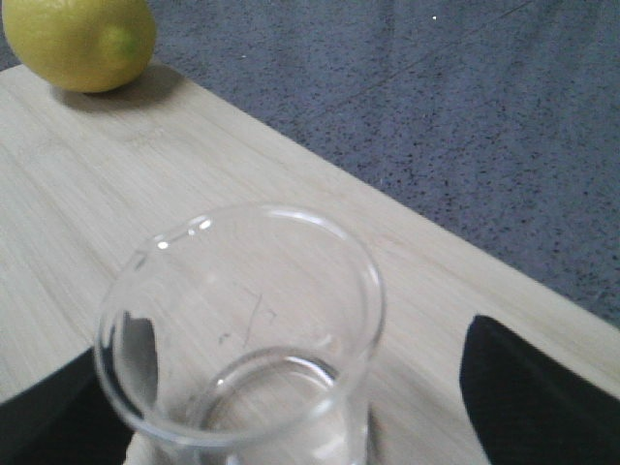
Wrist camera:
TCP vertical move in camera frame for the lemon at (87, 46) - up
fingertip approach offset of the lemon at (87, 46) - 0.137 m
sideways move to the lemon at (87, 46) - left: 0.102 m
